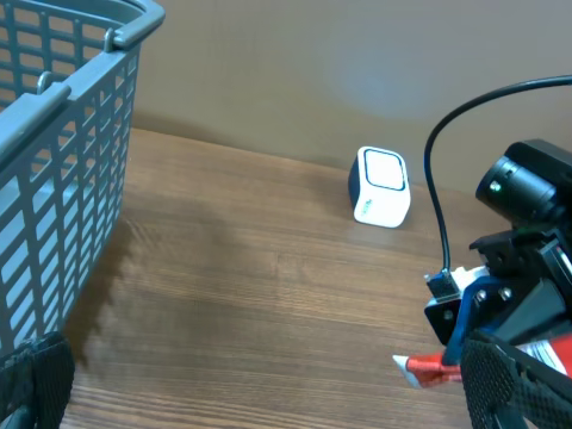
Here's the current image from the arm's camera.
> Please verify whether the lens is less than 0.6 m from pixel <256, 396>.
yes
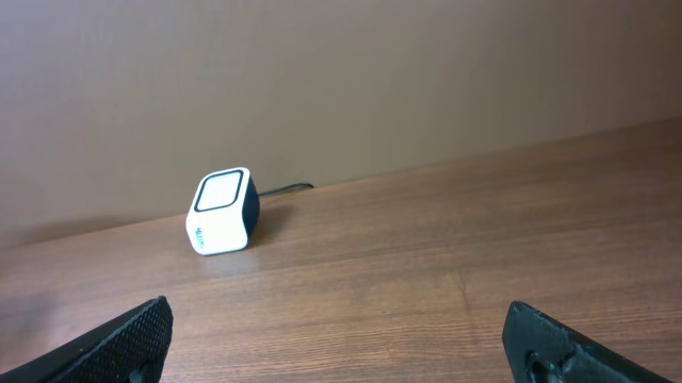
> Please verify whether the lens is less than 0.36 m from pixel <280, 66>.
no
